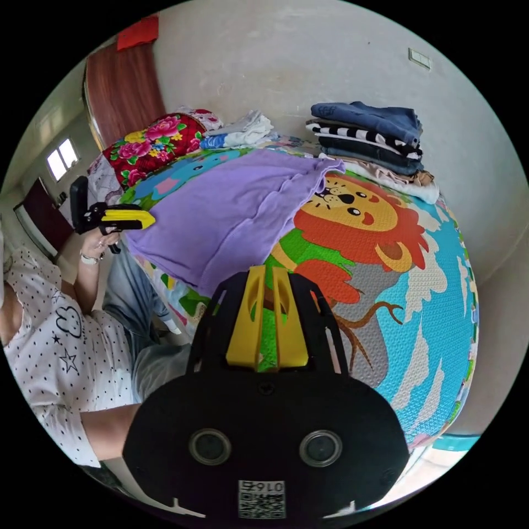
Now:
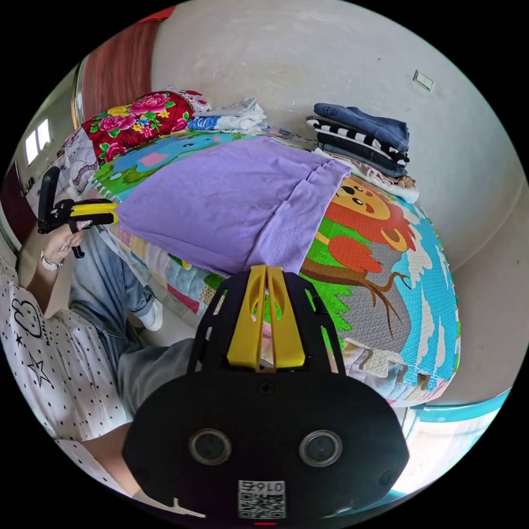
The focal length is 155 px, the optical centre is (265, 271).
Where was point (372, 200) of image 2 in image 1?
[376, 207]
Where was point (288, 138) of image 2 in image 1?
[297, 145]
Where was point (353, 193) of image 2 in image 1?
[352, 201]
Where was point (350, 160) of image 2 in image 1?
[357, 161]
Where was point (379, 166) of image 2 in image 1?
[389, 164]
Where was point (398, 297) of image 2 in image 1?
[376, 335]
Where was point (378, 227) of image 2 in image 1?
[373, 242]
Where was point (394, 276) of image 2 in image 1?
[378, 307]
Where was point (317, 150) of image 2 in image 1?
[321, 155]
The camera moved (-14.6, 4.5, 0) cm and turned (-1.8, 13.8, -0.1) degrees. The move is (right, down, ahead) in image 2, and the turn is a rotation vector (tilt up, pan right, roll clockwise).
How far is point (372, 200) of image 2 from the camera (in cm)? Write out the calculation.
In image 1: (376, 207)
Lens distortion: too large to triangulate
Estimated depth ≈ 45.2 cm
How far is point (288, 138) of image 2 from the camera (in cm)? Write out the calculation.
In image 1: (297, 145)
Lens distortion: too large to triangulate
Estimated depth ≈ 85.9 cm
